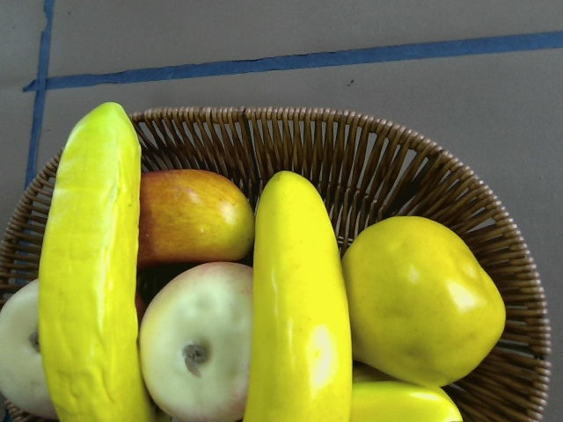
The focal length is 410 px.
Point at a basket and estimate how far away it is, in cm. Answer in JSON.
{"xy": [374, 170], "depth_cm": 23.1}
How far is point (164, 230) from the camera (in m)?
0.21
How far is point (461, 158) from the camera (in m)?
0.24
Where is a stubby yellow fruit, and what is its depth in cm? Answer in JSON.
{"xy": [428, 314], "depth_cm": 16.3}
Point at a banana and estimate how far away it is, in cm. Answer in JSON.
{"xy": [296, 239], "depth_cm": 17.9}
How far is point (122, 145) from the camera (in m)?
0.20
